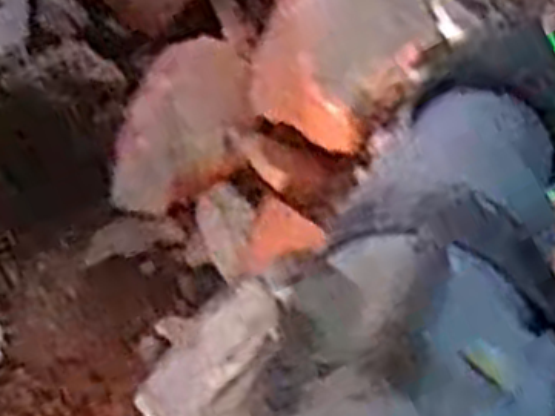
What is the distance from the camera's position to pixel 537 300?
0.30 metres

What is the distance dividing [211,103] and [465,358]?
286 mm

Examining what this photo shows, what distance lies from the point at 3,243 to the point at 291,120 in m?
0.15

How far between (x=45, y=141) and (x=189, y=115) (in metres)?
0.08

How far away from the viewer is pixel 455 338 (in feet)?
0.90

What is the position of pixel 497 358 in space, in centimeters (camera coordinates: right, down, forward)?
(5.3, 3.7, 27.9)

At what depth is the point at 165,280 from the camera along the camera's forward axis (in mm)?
568

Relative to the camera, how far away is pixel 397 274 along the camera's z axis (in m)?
0.28

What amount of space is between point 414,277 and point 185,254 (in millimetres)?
305

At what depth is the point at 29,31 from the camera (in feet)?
1.92

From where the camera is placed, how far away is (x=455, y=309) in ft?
0.92

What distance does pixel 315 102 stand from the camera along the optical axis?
0.51 metres

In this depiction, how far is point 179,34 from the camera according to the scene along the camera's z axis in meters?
0.58

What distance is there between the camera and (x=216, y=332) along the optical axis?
0.28 metres

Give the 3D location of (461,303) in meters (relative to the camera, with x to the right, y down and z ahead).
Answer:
(0.045, 0.023, 0.283)

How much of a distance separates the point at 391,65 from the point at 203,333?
0.885 ft

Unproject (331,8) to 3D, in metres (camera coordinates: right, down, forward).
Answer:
(0.025, -0.091, 0.525)

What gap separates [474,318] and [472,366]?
0.045 ft
